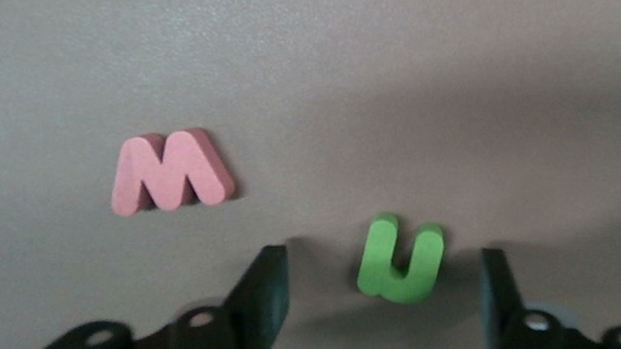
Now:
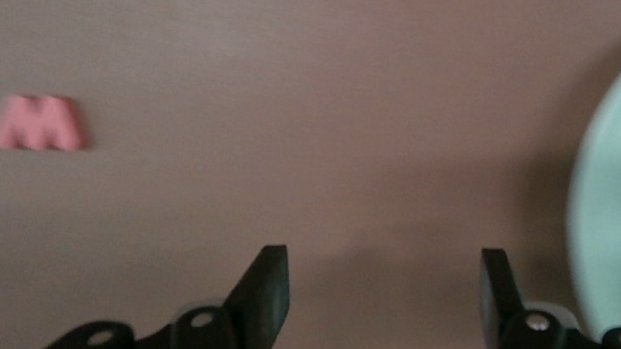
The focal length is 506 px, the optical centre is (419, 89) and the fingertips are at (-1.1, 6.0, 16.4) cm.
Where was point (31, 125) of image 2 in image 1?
[162, 176]
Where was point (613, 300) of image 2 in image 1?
out of view
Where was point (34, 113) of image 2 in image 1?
[162, 159]
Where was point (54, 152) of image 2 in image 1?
[197, 209]
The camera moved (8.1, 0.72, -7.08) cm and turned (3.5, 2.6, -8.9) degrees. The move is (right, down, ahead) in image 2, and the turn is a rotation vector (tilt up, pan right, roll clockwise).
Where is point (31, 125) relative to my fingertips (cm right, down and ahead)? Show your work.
Same point in image 1: (162, 176)
Lens distortion: small
Without the rotation = (162, 176) rotated by (-3.5, -2.6, 8.9) degrees = (116, 166)
Shift in x = 116 − 31 = 85 px
Pixels from centre = 116 − 419 = -303 px
Depth = (focal length × move right − pixels from centre × move ahead) / shift = (506 × 8.1 − (-303) × (-7.08)) / 85 = (4098.6 − 2145.24) / 85 = 1953.36 / 85 = 23.0 cm
Right of the camera ≈ -17.9 cm
Down from the camera ≈ 1.7 cm
Offset = (right, down, depth) − fingertips = (-17.9, 1.7, 23.0) − (-1.1, 6.0, 16.4) = (-16.8, -4.3, 6.6) cm
Between the fingers? no
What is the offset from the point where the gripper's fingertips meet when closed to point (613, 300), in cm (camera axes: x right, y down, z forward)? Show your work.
Same point in image 1: out of view, so can't triangulate
Depth by eye ≈ 21.6 cm
Right of the camera ≈ 8.4 cm
Down from the camera ≈ 9.1 cm
Offset = (right, down, depth) − fingertips = (8.4, 9.1, 21.6) − (-1.1, 6.0, 16.4) = (9.5, 3.1, 5.2) cm
Between the fingers? no
